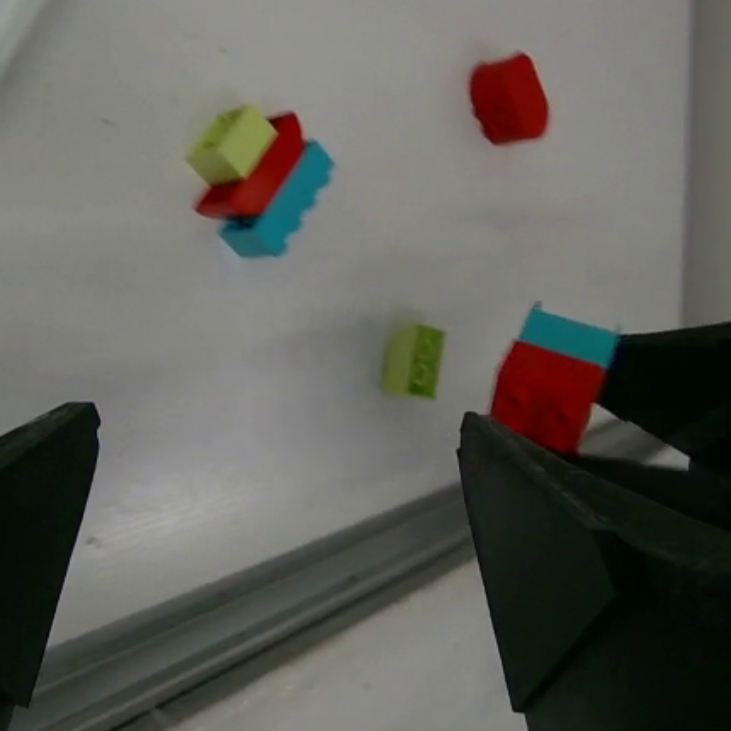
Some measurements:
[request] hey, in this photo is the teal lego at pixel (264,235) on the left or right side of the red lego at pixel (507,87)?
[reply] Left.
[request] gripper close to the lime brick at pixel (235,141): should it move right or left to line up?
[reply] Left.
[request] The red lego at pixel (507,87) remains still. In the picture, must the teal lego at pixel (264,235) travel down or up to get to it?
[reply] Up.
